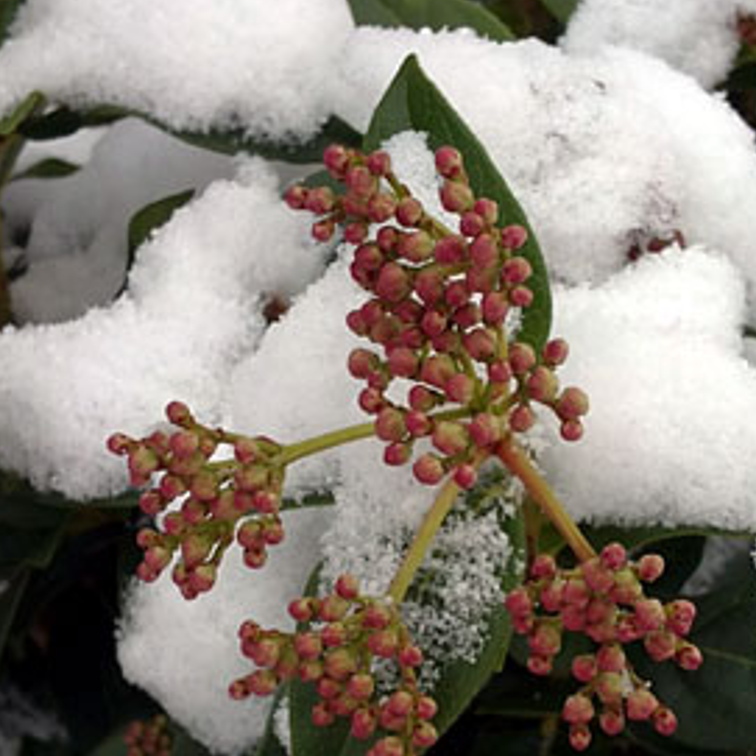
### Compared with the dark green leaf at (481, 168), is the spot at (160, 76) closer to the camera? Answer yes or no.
No

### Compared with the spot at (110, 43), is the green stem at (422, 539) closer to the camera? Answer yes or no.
Yes

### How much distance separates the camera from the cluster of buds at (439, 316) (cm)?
Around 34.0 cm

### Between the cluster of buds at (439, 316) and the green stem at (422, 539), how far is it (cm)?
Around 3.4 cm

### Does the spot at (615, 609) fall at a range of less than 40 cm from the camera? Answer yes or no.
Yes

